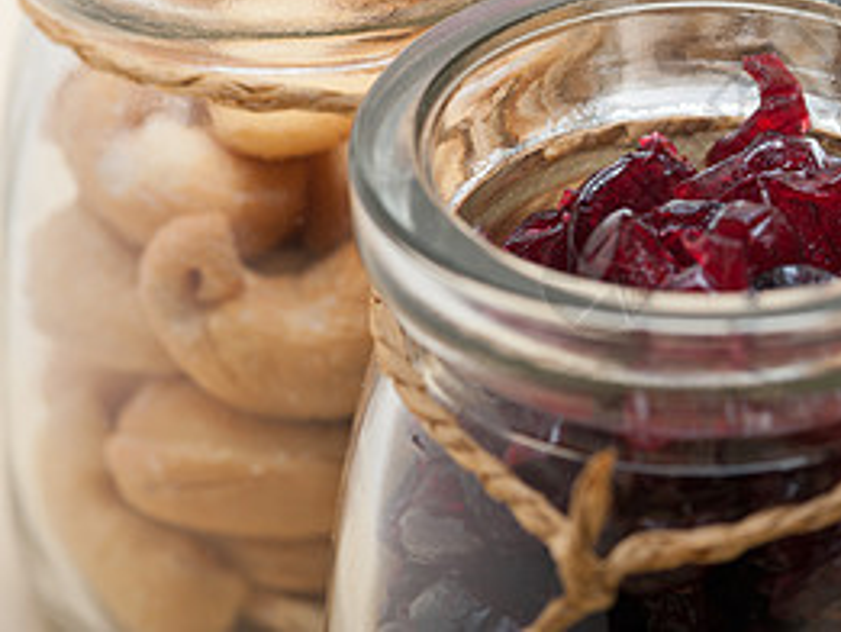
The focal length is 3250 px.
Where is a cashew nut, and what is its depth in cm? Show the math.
Position in the image: (165, 166)
Opposite edges: (53, 114), (298, 224)
Apparent span = sqrt((298 - 53)^2 + (224 - 114)^2) = 269 px
Actual span: about 2.5 cm
Depth = focal length * actual span / apparent span = 3250 * 2.5 / 269 = 30.2 cm
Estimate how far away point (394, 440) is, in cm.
26.3
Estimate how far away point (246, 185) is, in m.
0.303
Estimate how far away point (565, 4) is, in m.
0.270
